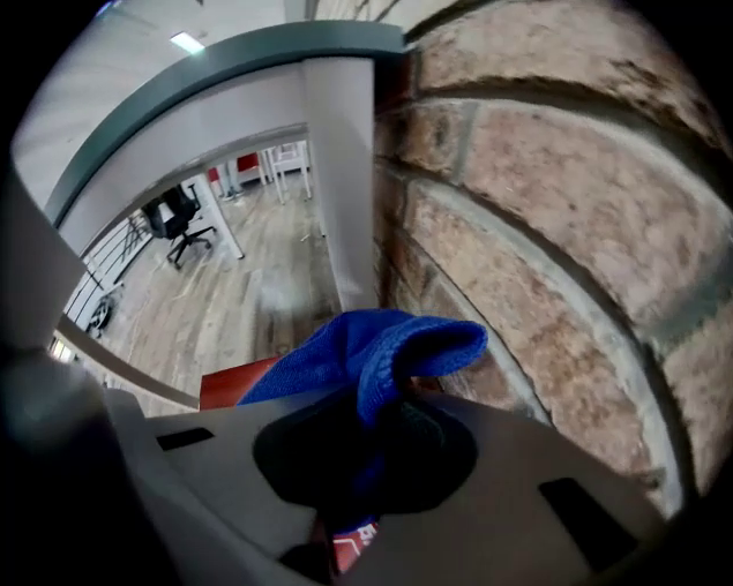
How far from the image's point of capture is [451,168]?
0.09 meters

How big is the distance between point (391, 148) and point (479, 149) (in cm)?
10.9

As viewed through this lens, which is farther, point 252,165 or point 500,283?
point 252,165

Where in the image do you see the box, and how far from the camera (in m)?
(233, 384), 0.119 m

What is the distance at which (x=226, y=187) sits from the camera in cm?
301.5

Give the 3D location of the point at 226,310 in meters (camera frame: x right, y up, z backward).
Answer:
(-0.844, -0.106, -0.895)

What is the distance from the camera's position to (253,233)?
1555 millimetres

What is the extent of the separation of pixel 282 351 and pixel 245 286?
0.61m

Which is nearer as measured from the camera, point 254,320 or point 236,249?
point 254,320

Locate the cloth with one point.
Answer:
(367, 350)

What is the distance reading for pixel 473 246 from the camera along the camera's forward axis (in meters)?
0.09

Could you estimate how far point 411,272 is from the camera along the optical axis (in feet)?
0.59

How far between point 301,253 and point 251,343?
0.72 metres

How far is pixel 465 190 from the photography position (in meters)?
0.08

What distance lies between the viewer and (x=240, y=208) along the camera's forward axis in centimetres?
229.9

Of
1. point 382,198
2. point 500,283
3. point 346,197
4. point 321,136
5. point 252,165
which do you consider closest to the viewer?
point 500,283

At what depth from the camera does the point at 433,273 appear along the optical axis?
141 millimetres

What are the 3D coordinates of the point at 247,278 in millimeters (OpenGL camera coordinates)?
(-822, 102, -1079)

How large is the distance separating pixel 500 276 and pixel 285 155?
2.85 metres
